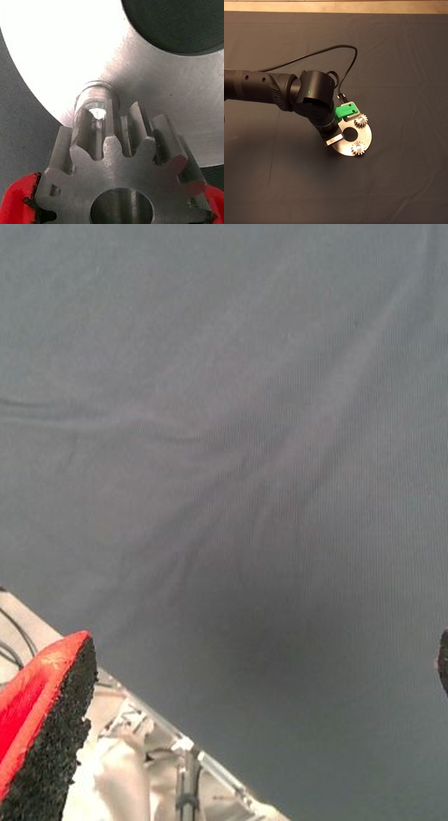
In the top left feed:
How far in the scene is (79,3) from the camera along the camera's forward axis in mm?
114

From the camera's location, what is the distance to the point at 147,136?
0.077 m

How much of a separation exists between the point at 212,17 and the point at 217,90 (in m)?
0.026

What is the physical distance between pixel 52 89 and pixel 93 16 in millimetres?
30

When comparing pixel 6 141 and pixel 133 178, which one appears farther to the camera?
pixel 6 141

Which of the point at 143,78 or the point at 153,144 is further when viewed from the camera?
the point at 143,78

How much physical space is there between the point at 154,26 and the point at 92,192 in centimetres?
7.0

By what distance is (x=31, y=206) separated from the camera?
0.080m

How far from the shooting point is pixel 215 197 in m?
0.085

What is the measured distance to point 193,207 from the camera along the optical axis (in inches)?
3.18

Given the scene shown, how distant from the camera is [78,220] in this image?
0.267ft

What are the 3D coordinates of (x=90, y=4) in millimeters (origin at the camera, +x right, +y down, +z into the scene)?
(-8, -36, 114)

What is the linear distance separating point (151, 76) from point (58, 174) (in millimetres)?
59

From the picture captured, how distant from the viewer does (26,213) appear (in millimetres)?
79

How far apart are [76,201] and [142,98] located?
5.6 centimetres

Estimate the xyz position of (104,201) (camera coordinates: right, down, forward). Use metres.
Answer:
(-0.002, 0.023, 0.087)

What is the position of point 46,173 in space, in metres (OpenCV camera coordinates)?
(-0.015, 0.014, 0.078)

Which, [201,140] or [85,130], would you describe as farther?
[201,140]

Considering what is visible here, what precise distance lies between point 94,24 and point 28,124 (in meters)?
0.047

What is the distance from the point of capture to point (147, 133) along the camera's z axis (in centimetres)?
7.9

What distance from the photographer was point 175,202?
0.080 meters
